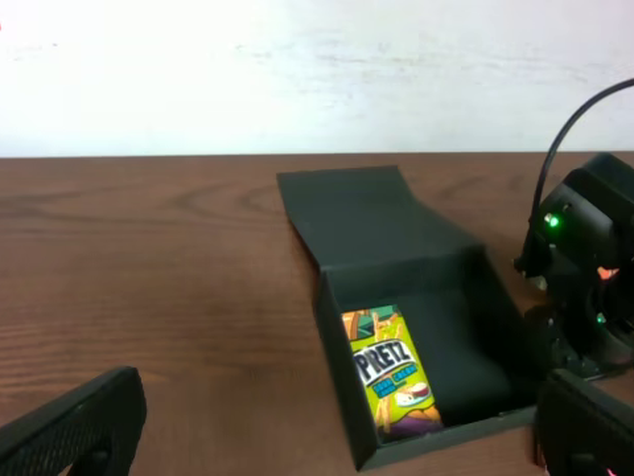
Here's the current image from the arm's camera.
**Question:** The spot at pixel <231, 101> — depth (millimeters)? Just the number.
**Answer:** 641

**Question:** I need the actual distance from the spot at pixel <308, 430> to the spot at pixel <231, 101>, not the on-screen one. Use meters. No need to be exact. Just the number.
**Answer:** 0.46

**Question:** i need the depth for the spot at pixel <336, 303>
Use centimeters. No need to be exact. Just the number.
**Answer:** 45

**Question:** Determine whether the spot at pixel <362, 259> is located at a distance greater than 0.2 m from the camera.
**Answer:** yep

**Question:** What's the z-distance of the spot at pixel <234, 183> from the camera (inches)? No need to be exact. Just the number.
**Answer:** 25

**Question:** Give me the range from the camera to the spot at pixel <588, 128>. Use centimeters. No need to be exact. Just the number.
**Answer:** 80

